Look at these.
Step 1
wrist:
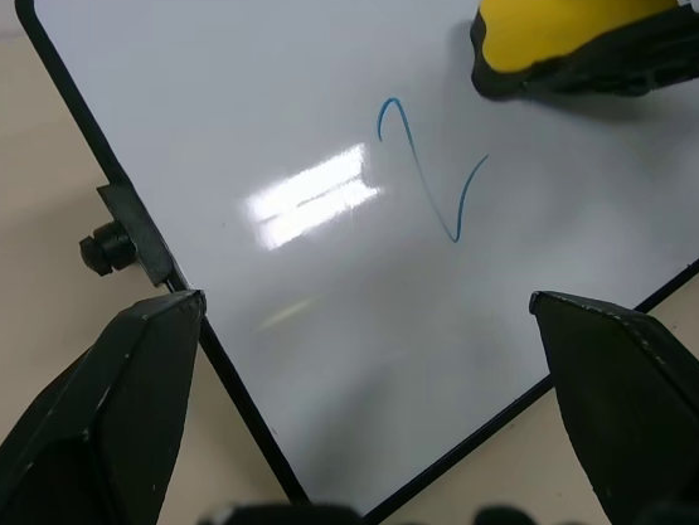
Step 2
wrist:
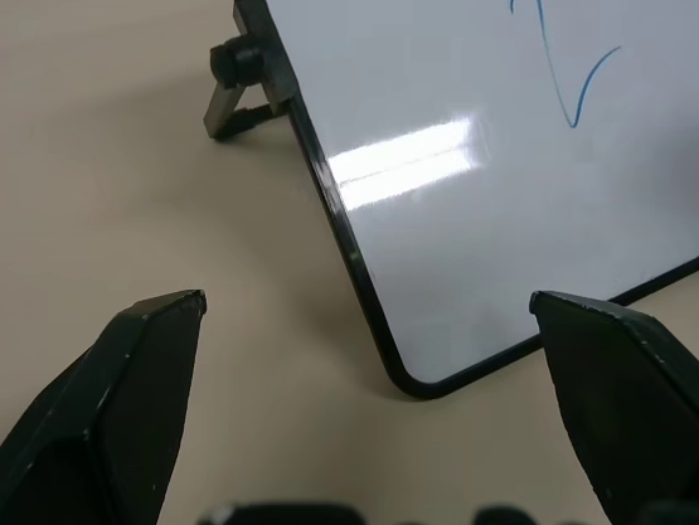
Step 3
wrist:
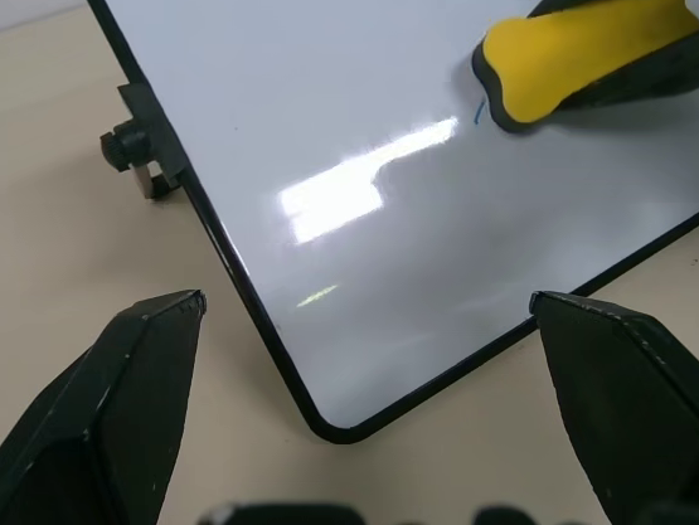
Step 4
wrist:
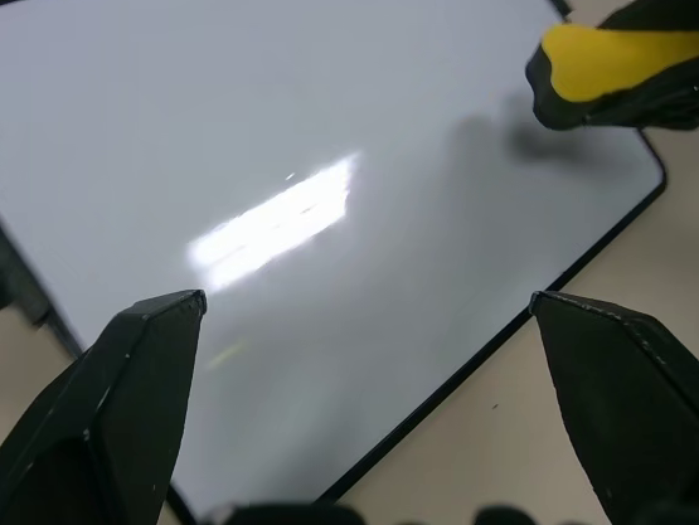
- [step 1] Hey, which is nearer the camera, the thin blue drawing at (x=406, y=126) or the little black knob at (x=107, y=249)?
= little black knob
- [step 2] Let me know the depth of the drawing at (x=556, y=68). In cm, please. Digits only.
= 17.6
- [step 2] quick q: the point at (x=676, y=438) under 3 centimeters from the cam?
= No.
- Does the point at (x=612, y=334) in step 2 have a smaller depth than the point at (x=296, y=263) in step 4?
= Yes.
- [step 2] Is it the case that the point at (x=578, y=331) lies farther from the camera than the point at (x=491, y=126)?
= No.
